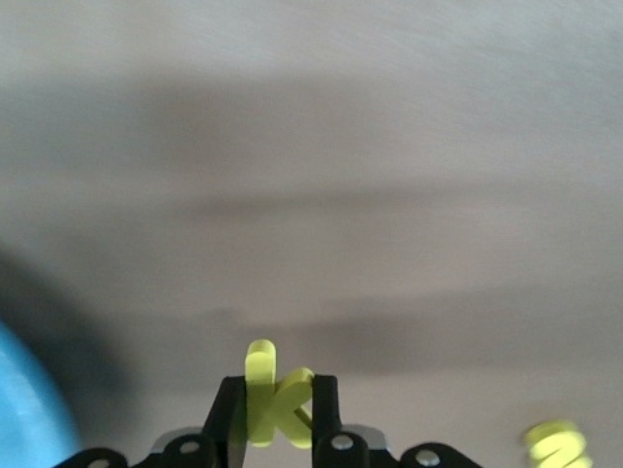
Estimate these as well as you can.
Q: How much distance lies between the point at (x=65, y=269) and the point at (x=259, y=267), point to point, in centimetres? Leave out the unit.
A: 7.2
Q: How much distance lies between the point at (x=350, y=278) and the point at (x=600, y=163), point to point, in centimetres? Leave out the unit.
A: 9.6
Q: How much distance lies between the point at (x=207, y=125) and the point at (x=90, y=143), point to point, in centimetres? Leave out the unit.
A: 4.2
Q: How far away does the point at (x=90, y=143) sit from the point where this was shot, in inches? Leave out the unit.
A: 6.7
